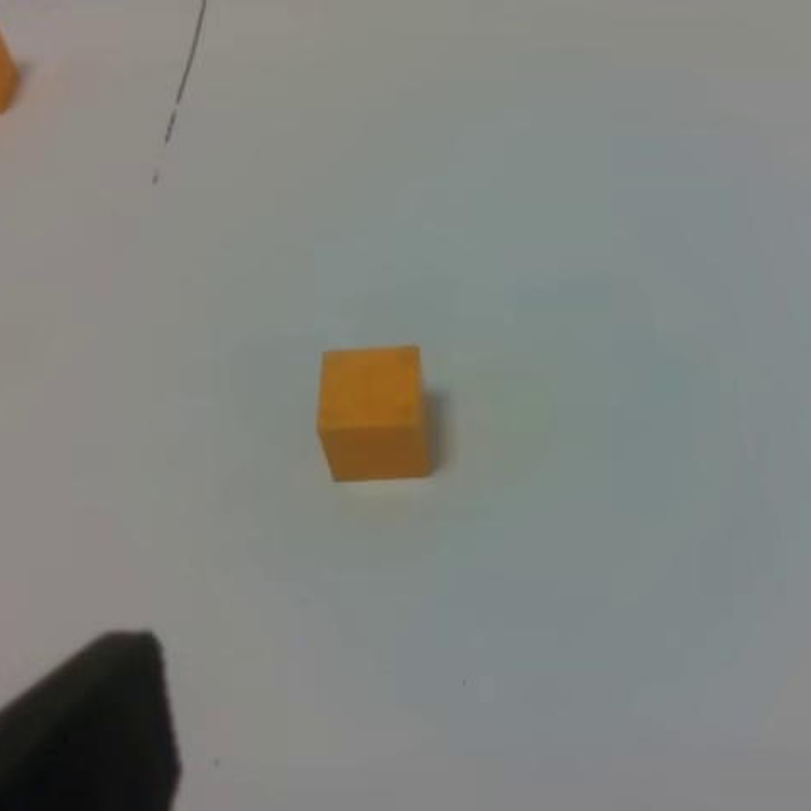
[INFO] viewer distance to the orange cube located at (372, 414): 38 cm
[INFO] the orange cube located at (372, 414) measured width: 4 cm
